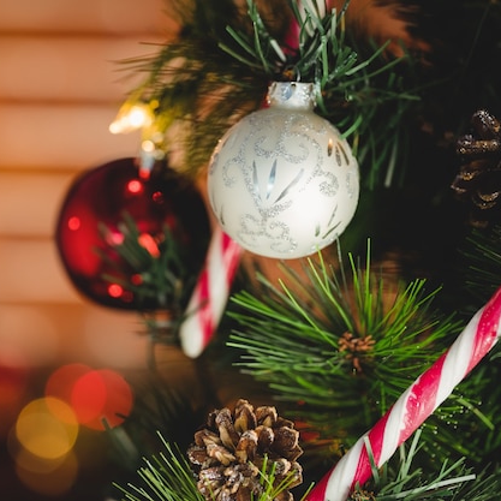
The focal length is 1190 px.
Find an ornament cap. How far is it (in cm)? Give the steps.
Location: (291, 95)
Endpoints: (267, 94), (314, 96)
Span in the image = sqrt((314 - 267)^2 + (96 - 94)^2) = 47 px
True span ≈ 1.8 cm
Depth = focal length * true span / span in the image = 1190 * 1.8 / 47 = 45.6 cm
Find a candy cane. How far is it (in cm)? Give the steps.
Location: (209, 293)
Endpoints: (189, 356), (228, 237)
Span in the image = sqrt((228 - 189)^2 + (356 - 237)^2) = 125 px
True span ≈ 5.4 cm
Depth = focal length * true span / span in the image = 1190 * 5.4 / 125 = 51.4 cm
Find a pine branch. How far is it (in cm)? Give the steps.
Location: (346, 347)
Endpoints: (231, 299), (476, 395)
Span in the image = sqrt((476 - 231)^2 + (395 - 299)^2) = 263 px
True span ≈ 10.5 cm
Depth = focal length * true span / span in the image = 1190 * 10.5 / 263 = 47.5 cm
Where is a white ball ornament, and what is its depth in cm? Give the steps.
Location: (284, 177)
Endpoints: (279, 257), (290, 82)
Span in the image = sqrt((290 - 279)^2 + (257 - 82)^2) = 175 px
True span ≈ 6.5 cm
Depth = focal length * true span / span in the image = 1190 * 6.5 / 175 = 44.2 cm
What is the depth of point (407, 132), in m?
0.500
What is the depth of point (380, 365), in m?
0.465
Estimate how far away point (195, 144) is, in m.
0.525
